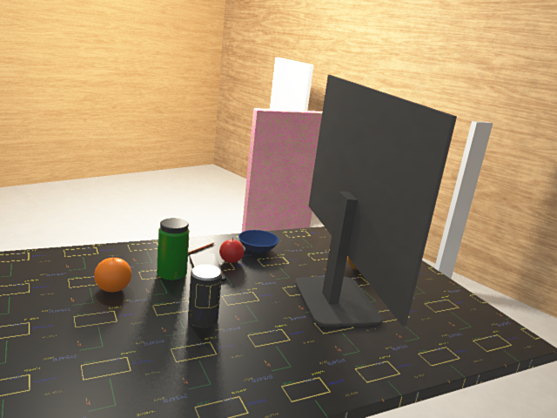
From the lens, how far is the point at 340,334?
107.0 cm

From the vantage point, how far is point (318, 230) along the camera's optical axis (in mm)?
1638

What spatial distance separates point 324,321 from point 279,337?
0.390 feet

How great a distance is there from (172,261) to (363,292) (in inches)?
19.30

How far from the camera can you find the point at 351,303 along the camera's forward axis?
1.184 metres

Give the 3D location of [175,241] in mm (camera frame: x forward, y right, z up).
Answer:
(1162, -249, -79)

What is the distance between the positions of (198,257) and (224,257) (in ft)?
0.240

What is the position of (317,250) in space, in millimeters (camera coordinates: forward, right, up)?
(1482, 119, -127)

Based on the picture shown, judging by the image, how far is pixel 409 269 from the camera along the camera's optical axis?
0.857 metres

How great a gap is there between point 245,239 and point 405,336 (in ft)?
1.857

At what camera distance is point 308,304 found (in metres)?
1.156

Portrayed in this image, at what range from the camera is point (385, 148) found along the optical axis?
3.150 feet

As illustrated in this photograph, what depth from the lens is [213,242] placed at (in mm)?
1432

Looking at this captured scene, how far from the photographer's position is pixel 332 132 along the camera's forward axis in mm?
1255

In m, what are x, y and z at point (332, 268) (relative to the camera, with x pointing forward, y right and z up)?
(1.155, 0.128, -0.143)

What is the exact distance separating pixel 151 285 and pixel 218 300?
23.3 centimetres

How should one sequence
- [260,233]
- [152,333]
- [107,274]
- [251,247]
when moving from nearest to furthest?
[152,333] → [107,274] → [251,247] → [260,233]

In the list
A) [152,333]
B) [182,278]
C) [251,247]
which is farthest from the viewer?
[251,247]

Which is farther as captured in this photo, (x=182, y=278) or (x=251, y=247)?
(x=251, y=247)

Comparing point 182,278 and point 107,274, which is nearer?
point 107,274

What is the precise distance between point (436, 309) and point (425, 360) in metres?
0.238

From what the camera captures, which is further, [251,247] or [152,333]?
[251,247]

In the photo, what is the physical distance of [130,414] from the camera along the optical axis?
0.786 meters
